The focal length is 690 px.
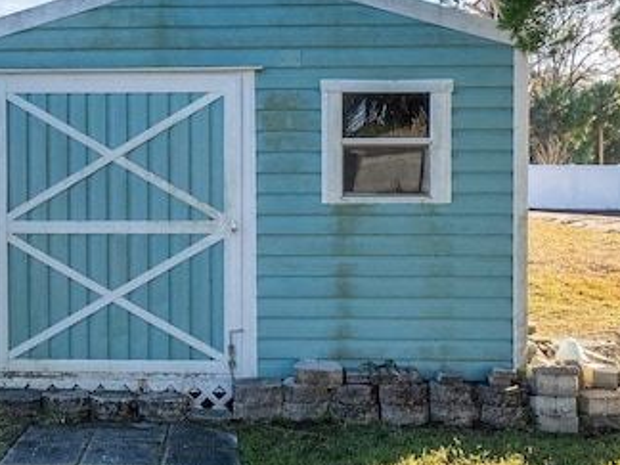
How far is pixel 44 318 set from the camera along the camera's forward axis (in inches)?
164

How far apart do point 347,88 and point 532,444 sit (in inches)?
88.0

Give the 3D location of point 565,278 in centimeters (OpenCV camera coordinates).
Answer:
(334, 60, 952)

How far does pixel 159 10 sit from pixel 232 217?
4.43ft

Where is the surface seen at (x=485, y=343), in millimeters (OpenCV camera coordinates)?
(1051, 673, 4343)

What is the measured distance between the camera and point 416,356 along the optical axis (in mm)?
4323

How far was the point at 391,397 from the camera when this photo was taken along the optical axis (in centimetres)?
403

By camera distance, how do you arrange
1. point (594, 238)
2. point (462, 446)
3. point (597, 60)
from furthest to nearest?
point (597, 60)
point (594, 238)
point (462, 446)

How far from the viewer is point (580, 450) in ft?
12.3

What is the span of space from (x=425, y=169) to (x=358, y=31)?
0.94 meters

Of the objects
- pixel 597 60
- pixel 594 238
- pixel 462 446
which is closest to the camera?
pixel 462 446

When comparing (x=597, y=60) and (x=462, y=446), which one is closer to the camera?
(x=462, y=446)

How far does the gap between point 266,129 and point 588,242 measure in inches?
437

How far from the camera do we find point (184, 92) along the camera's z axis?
4155mm

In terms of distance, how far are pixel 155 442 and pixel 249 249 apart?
4.15 feet

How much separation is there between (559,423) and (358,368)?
1.13 metres

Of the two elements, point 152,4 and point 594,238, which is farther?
point 594,238

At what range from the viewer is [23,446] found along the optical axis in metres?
3.48

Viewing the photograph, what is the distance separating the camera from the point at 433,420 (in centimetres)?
404

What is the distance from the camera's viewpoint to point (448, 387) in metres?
4.06

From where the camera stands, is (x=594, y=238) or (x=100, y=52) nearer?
(x=100, y=52)

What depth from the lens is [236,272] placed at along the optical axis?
13.9 feet

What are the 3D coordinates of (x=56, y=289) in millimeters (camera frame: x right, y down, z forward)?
(-1598, 362, 4177)
